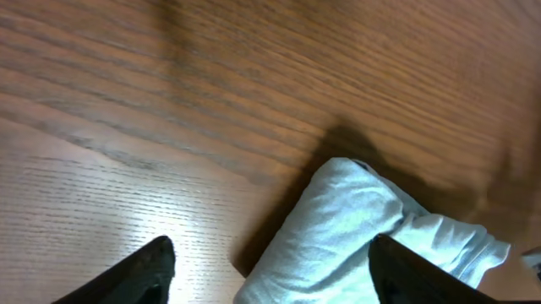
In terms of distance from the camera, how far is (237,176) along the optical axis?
7.94 inches

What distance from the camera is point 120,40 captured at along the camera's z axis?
15.2 centimetres

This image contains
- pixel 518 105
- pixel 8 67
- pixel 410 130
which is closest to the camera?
pixel 8 67

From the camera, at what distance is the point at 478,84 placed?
0.830 feet

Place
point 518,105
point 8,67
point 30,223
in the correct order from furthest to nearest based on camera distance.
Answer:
point 518,105, point 30,223, point 8,67

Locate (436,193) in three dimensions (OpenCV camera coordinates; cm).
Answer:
(16.9, 4.3, 28.2)

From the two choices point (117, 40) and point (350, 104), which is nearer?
point (117, 40)

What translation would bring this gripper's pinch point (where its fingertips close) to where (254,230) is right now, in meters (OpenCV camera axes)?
(-0.014, 0.030, 0.127)

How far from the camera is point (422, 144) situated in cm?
25.3

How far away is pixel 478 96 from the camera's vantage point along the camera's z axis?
258 mm

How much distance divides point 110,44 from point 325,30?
13.4 centimetres

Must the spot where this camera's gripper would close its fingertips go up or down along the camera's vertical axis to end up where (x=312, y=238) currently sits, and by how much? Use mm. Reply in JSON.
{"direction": "down", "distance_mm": 26}

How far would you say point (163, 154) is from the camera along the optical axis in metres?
0.179

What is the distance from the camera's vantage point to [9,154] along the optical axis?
15.2 centimetres

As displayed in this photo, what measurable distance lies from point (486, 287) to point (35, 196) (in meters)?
0.520

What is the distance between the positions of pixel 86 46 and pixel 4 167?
83 millimetres

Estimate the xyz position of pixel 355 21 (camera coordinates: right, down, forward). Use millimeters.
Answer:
(58, -93, 194)

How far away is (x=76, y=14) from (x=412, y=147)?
0.264 m

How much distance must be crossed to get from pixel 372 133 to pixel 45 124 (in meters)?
0.225

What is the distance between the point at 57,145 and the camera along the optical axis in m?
0.158

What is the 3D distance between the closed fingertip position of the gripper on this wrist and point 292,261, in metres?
0.103

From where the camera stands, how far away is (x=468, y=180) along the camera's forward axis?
0.293 m

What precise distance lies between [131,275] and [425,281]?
0.075 metres

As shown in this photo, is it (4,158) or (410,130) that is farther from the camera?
(410,130)

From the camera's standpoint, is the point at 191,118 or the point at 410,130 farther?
the point at 410,130

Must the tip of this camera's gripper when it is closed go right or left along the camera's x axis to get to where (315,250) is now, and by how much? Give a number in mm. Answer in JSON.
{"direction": "right", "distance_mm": 30}

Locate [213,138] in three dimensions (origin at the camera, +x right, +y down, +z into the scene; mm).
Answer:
(-41, -9, 187)
